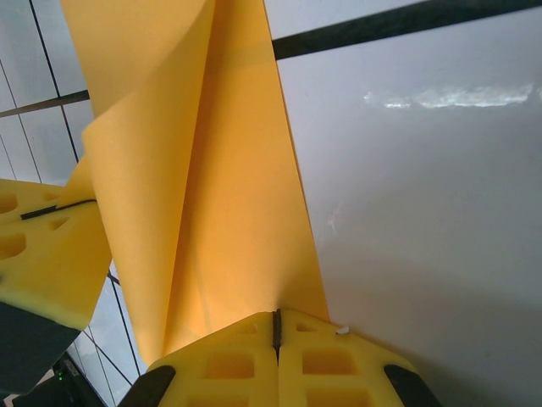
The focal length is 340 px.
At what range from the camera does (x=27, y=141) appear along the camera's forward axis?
9.43 inches

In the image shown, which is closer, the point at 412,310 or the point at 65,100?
the point at 412,310

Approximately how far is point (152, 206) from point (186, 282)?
0.04 m

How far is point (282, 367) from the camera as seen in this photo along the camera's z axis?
0.06 m

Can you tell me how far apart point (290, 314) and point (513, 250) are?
2.08 inches

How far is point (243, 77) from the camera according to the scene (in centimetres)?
7.6

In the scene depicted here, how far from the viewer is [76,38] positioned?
0.13 m

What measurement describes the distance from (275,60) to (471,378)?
0.07 meters

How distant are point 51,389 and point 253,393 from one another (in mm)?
477

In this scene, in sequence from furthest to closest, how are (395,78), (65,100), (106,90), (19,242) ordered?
1. (65,100)
2. (106,90)
3. (19,242)
4. (395,78)

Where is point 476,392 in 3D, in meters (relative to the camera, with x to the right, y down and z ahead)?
(0.038, 0.034, 0.061)

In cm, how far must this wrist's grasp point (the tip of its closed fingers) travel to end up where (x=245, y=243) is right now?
2.6

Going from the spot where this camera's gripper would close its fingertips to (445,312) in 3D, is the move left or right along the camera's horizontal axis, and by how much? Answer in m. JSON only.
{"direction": "right", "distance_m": 0.030}

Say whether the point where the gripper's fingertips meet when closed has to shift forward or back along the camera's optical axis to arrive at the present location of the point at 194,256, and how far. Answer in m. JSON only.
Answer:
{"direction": "forward", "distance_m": 0.023}

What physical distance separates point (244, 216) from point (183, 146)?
0.02 meters

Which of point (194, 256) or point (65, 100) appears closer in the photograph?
point (194, 256)

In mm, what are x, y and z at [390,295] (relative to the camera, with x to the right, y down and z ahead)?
(24, 18, 67)

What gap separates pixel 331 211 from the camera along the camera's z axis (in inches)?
2.79

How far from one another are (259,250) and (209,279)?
0.03 metres

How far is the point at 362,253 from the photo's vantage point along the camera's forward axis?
69mm

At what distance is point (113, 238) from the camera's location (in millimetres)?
100

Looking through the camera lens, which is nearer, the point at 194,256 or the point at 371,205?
the point at 371,205

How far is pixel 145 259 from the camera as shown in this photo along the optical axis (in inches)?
4.01

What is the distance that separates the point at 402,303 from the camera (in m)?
0.07

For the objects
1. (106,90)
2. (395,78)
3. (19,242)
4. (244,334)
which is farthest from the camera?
(106,90)

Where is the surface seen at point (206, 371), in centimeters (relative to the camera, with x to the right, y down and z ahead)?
(-1.3, 3.3, 6.6)

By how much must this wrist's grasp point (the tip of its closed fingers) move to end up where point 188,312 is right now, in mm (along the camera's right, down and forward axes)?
(-35, 8, 40)
